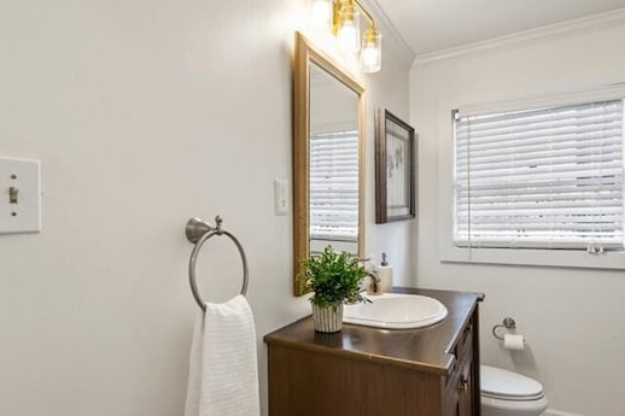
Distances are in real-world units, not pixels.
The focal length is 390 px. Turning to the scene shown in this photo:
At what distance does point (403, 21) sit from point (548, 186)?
1259 millimetres

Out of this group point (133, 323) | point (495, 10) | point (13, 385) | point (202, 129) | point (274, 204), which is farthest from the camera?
point (495, 10)

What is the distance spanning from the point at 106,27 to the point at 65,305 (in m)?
0.53

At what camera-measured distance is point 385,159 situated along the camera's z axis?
2078 mm

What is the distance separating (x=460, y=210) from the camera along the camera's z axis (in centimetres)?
258

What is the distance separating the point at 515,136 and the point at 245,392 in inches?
87.9

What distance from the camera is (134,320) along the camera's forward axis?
31.8 inches

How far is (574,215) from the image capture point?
89.4 inches

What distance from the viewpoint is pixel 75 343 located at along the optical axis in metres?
0.70

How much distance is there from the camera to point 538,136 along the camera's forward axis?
2.37m

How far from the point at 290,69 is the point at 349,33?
1.05ft

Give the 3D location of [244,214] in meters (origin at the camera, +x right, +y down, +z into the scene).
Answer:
(-0.20, 0.02, 1.13)

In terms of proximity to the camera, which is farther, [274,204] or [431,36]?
[431,36]

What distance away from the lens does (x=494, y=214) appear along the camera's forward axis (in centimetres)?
247

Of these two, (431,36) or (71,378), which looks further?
(431,36)

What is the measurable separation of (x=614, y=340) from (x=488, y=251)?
2.58 feet

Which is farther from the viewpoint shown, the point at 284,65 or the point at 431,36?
the point at 431,36

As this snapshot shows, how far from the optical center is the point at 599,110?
2.23 meters

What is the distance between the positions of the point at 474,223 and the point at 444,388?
173cm

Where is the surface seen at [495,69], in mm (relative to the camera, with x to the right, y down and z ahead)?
(1129, -856, 2496)

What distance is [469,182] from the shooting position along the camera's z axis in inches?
100

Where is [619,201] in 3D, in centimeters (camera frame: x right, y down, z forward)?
(166, -3, 217)

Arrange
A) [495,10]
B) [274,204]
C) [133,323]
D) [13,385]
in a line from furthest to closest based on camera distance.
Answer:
[495,10] > [274,204] > [133,323] > [13,385]
